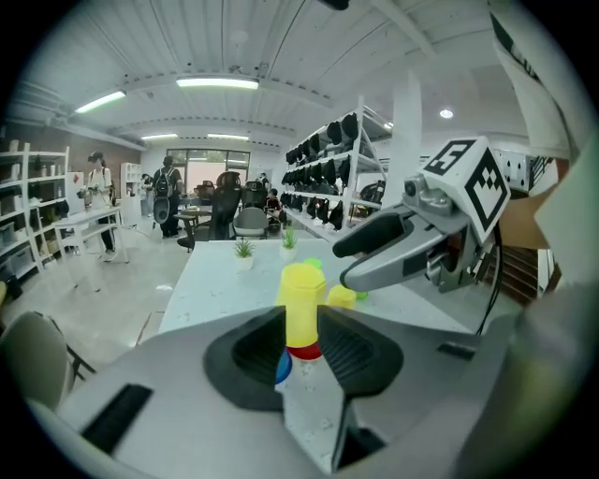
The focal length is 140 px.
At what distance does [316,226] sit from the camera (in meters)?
1.732

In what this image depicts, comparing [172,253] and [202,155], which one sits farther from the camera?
[202,155]

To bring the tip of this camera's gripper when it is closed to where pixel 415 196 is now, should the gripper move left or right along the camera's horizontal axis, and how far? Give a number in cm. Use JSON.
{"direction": "right", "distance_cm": 11.8}

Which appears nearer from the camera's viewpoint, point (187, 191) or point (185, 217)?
point (185, 217)

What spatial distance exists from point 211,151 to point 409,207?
241.70 inches

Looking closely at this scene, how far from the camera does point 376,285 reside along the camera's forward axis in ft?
0.384

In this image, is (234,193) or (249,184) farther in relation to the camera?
(249,184)

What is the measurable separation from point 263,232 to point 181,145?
5.271 meters

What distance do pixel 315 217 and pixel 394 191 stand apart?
0.925 meters

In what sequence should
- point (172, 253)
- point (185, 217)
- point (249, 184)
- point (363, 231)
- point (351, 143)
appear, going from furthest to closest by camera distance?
1. point (249, 184)
2. point (172, 253)
3. point (351, 143)
4. point (185, 217)
5. point (363, 231)

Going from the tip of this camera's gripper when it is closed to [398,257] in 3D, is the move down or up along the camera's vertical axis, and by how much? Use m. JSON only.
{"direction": "up", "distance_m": 0.037}

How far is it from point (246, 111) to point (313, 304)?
4.159 m

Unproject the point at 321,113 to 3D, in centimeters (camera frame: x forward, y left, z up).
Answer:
(256.4, -47.9, 283.4)

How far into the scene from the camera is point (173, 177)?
6.027 ft

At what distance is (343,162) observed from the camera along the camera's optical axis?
113.4 cm

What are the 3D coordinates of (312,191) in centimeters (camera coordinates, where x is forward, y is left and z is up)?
(197.7, -17.0, 68.4)

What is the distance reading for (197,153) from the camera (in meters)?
4.047

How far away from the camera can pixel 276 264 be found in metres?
0.470

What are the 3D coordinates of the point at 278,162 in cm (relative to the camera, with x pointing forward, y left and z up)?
(501.9, 84.1, 294.0)

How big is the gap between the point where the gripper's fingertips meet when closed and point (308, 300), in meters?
0.019

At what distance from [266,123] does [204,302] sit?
4.566m

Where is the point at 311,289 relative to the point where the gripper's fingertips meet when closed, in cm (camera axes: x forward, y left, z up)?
(1.9, -0.2, 0.5)

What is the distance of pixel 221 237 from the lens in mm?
1318

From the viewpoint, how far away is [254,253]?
52.3cm

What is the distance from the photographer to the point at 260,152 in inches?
184.34

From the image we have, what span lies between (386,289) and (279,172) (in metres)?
5.558

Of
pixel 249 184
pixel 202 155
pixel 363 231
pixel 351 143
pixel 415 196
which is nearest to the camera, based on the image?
pixel 415 196
